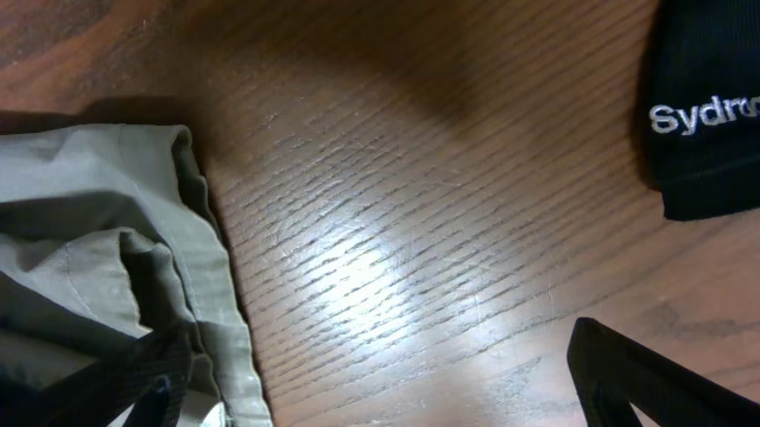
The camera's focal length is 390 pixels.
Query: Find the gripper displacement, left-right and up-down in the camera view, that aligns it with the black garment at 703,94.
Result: 100mm right, then 55mm up
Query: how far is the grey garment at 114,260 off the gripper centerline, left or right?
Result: 86mm left
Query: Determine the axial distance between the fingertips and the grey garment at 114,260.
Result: 35mm
